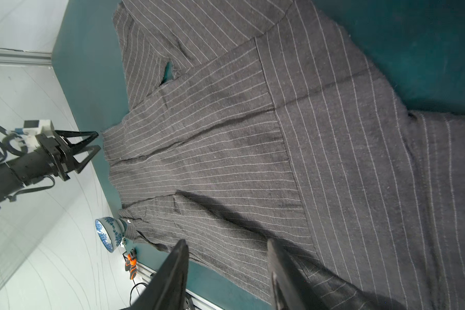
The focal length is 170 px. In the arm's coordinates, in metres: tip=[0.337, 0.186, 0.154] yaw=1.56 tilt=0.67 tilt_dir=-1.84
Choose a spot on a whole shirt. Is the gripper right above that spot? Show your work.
Whole shirt: pixel (239, 134)
Where the gripper would land: (292, 166)
Error right in the image: about -0.071 m
Error up in the image: about 0.026 m
Image right, in the arm's axes = (cos(yaw), sin(yaw)) = (cos(1.56), sin(1.56)) = (0.011, 1.000)
Image up, in the arm's axes = (-sin(yaw), cos(yaw)) = (-1.000, 0.011)
Move = error right * image right + error up * image up = -0.071 * (0.011, 1.000) + 0.026 * (-1.000, 0.011) = (-0.027, -0.071) m
New position = tip + move = (0.337, 0.186) + (-0.027, -0.071) = (0.310, 0.115) m
Distance to move = sqrt((-0.027)^2 + (-0.071)^2) = 0.076 m
Lined up (within 0.02 m)? 0.076 >= 0.02, so no
